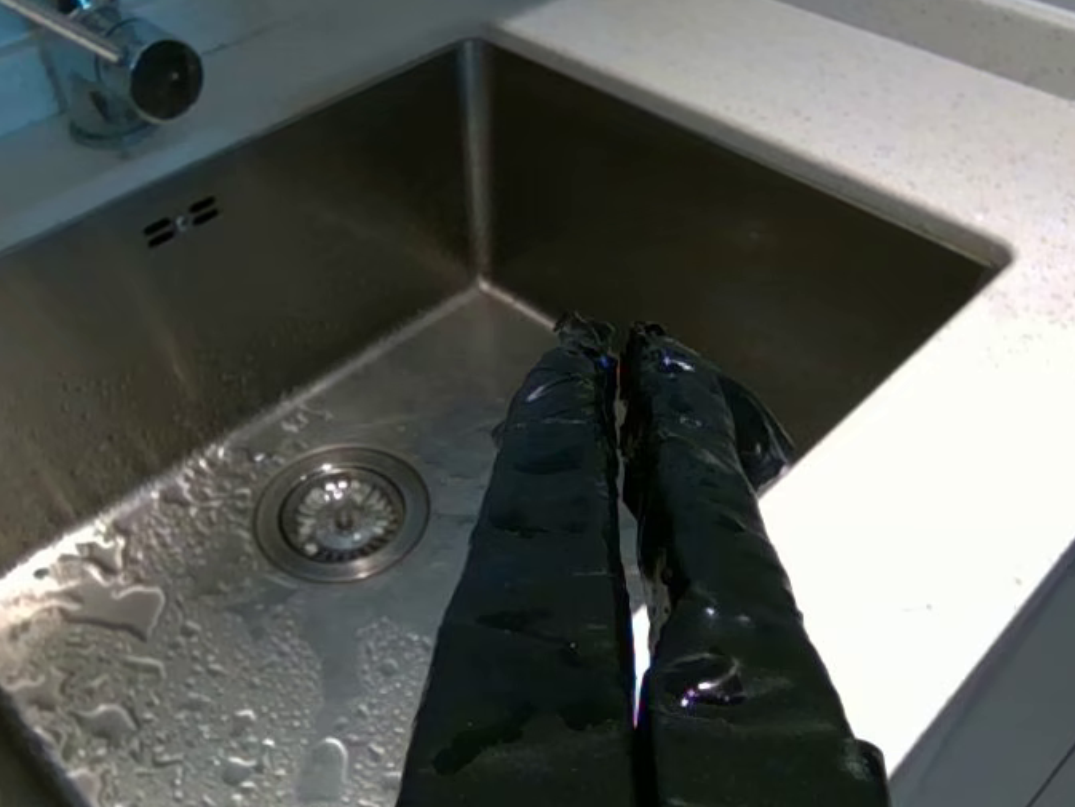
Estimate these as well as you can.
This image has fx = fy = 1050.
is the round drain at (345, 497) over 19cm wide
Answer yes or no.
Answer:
No.
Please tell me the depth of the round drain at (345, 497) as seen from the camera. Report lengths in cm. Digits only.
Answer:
68.1
